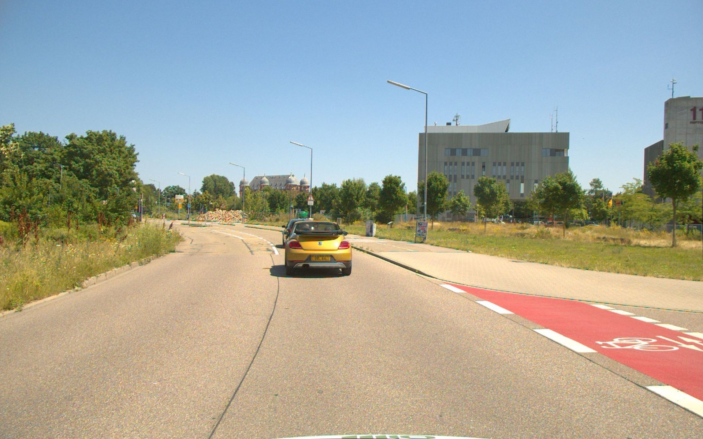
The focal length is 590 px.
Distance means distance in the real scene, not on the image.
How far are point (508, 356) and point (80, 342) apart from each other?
17.3 ft

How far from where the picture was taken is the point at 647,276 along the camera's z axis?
15.4 meters

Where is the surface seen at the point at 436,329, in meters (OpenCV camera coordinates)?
(1.14, 1.55, 8.50)

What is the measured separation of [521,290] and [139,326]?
8.21 metres

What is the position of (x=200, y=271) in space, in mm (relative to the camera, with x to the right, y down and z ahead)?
(-4572, 1558, 17264)

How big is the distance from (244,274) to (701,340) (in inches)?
453

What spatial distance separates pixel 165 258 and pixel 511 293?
588 inches

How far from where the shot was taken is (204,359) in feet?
21.4

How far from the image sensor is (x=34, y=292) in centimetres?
1068

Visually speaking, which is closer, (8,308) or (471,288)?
(8,308)

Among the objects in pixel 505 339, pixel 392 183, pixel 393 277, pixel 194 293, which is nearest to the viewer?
pixel 505 339

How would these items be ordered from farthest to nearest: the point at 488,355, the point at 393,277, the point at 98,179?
the point at 98,179
the point at 393,277
the point at 488,355

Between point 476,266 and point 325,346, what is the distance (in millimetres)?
11818

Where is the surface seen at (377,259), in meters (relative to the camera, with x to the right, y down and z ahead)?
(0.76, 1.56, 22.30)

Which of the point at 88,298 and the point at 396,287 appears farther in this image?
the point at 396,287

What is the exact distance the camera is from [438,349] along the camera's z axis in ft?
23.3

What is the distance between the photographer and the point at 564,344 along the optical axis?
24.7ft

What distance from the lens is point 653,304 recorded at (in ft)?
35.6

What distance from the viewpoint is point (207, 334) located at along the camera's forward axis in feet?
26.1

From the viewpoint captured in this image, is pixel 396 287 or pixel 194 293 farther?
pixel 396 287

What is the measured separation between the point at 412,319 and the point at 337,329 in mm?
1419

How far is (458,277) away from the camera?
1565 cm

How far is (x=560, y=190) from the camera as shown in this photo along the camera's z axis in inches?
1809
